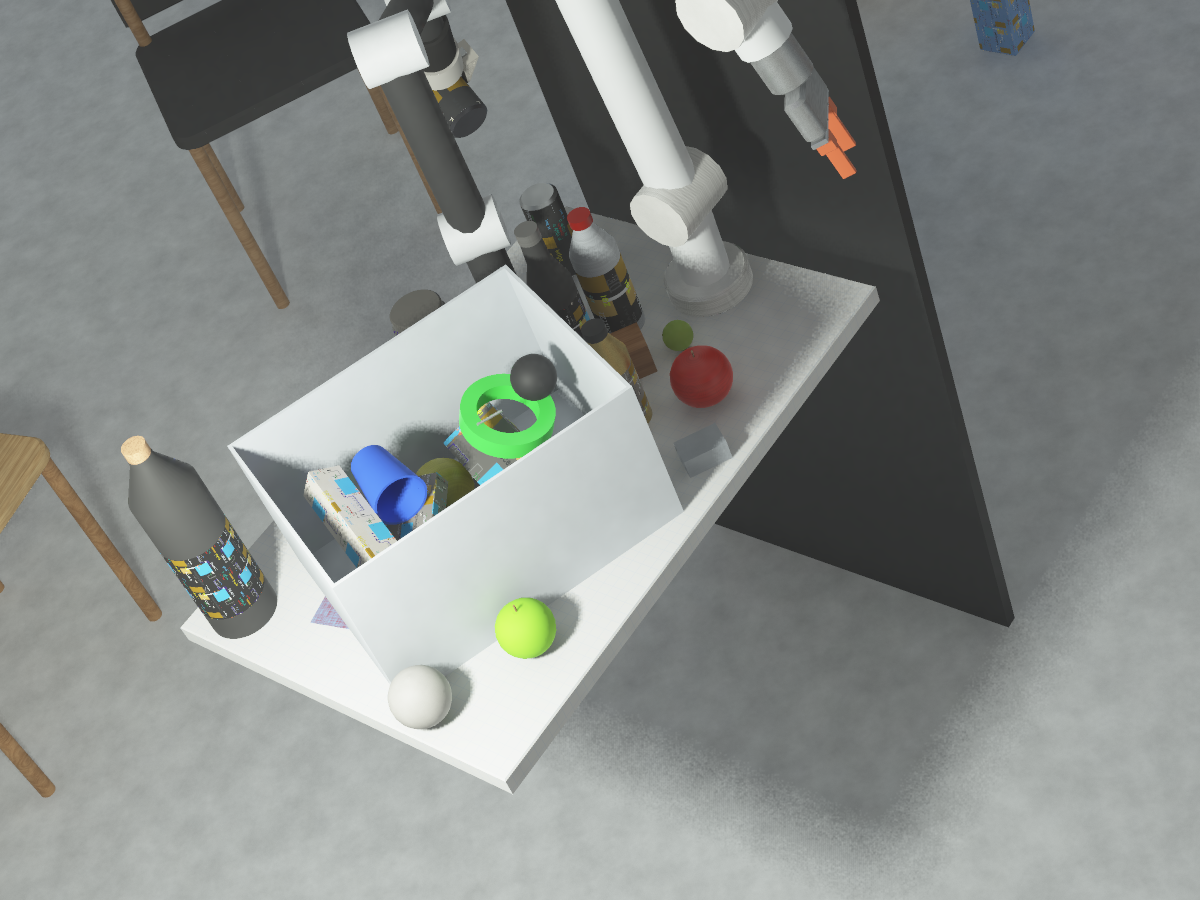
Distance of the ball at column 533, row 377 from camera < 600 cm?
yep

Is the distance from the camera to the spot at column 923, row 2 greater than the distance to the cup at column 388, row 485?
yep

Can you tell how far the bottle at column 602, row 273 is from the camera (centimetres)? Just the number.
266

Quick one: depth of the spot at column 490, row 569 (centimetres)? Just the number.
240

distance camera the spot at column 302, row 80
In centimetres, please. Just the number.
402

